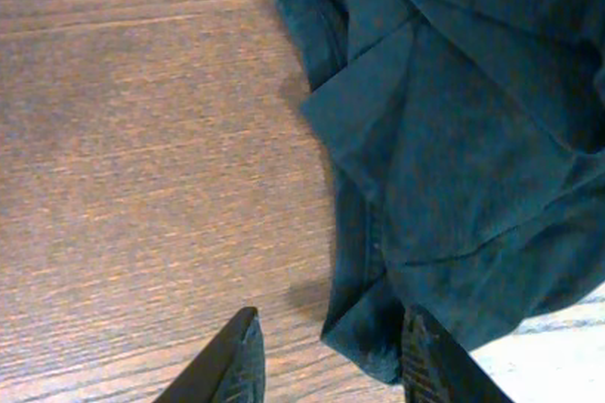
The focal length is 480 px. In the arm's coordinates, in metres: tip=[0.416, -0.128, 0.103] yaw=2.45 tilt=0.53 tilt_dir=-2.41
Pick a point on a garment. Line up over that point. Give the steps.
Garment: at (553, 51)
Where the gripper would land: (312, 257)
Offset right in the image ≈ 0.103 m
Offset up in the image ≈ 0.089 m
Image right, in the arm's axes = (cos(yaw), sin(yaw)) = (cos(2.45), sin(2.45)) = (-0.770, 0.638)
Image up, in the arm's axes = (-sin(yaw), cos(yaw)) = (-0.638, -0.770)
Move = offset right · image right + offset up · image up = 0.103 · (-0.770, 0.638) + 0.089 · (-0.638, -0.770) = (-0.136, -0.003) m
New position = tip + move = (0.416, -0.128) + (-0.136, -0.003) = (0.280, -0.131) m
Distance to move = √((-0.136)² + (-0.003)²) = 0.136 m
Lined up before moving (within 0.02 m)? 0.136 ≥ 0.02, so no
